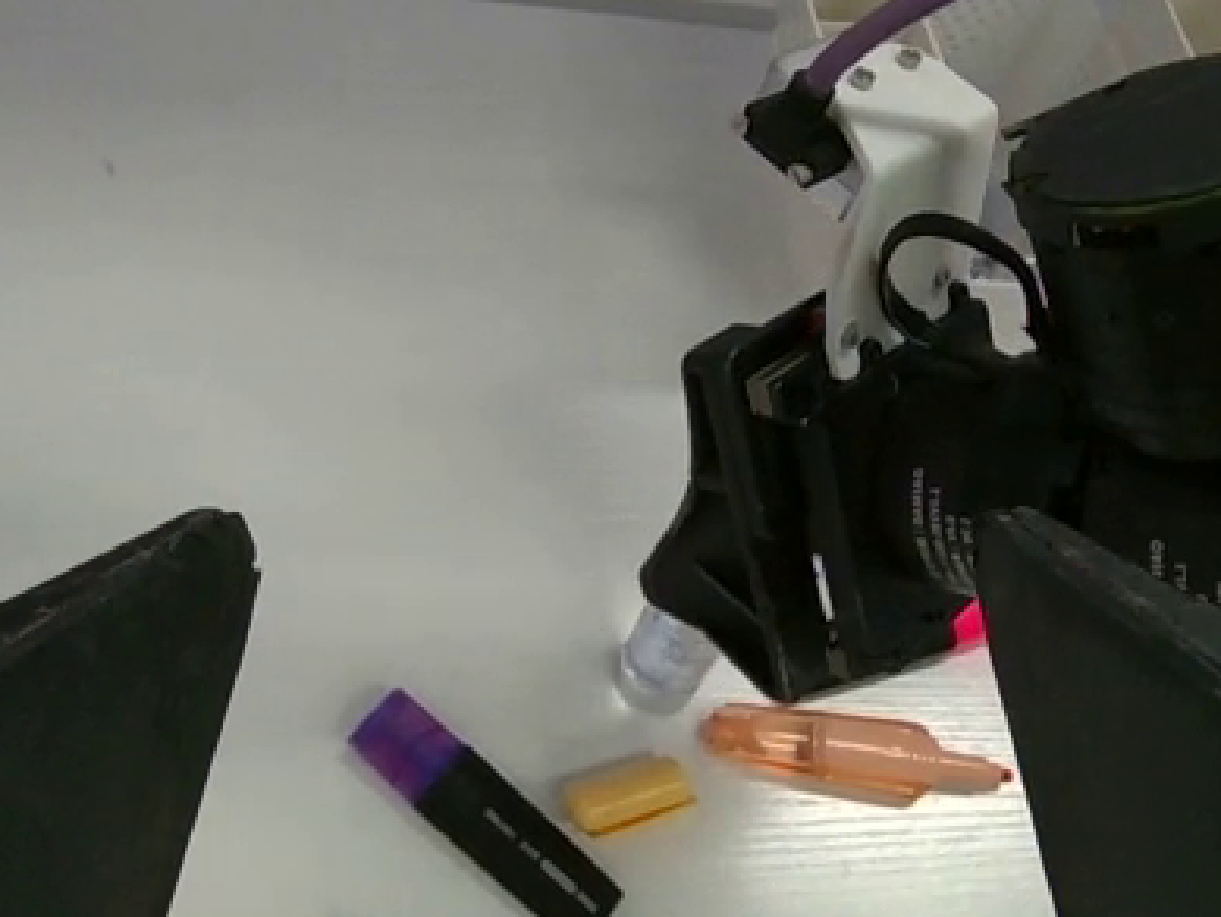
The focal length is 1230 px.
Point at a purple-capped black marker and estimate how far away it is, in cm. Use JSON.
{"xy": [409, 748], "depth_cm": 40.9}
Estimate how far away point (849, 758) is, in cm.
44.1
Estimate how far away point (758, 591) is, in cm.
31.5
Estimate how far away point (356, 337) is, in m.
0.51
